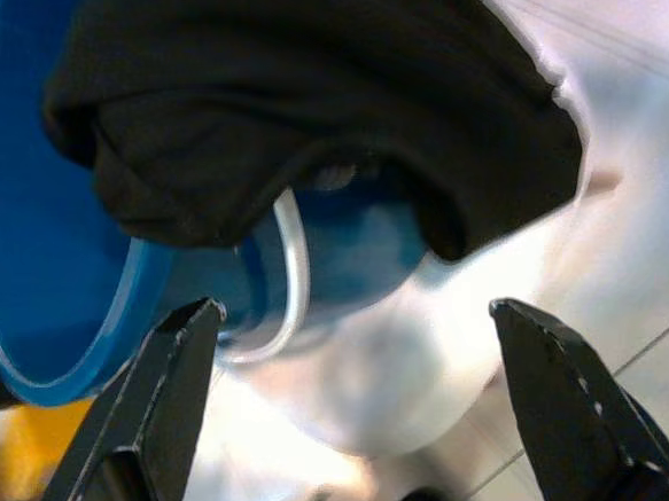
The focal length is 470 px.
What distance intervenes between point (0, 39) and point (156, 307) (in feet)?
0.99

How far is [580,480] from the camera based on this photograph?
0.08 meters

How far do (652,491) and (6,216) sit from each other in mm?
456

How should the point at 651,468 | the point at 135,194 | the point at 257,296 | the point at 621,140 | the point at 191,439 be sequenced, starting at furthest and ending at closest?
the point at 621,140, the point at 257,296, the point at 135,194, the point at 191,439, the point at 651,468

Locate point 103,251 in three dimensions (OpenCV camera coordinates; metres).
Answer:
(-0.205, 0.001, 0.412)

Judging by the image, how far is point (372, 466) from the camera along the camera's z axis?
85.3 cm

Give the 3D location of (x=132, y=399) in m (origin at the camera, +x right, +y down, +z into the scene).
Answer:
(-0.031, 0.023, 0.072)

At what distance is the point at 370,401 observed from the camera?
0.45m

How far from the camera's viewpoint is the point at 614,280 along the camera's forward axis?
2.083 ft

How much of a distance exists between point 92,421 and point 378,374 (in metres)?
0.40

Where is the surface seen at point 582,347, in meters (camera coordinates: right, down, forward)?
(0.044, 0.017, 0.084)

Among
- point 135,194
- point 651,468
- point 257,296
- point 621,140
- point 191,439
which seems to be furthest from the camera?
point 621,140

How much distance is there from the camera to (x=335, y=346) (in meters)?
0.48

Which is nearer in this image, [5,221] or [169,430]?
[169,430]

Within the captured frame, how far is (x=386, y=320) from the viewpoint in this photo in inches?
17.57

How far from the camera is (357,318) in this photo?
18.34 inches

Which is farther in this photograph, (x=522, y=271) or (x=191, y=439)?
(x=522, y=271)

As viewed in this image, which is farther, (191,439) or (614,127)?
(614,127)

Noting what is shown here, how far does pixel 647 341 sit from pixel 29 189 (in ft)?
2.36

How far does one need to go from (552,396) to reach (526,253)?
296mm

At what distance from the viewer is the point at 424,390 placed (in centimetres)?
41.7

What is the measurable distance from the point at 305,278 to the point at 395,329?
0.667 ft

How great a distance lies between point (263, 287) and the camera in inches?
10.67
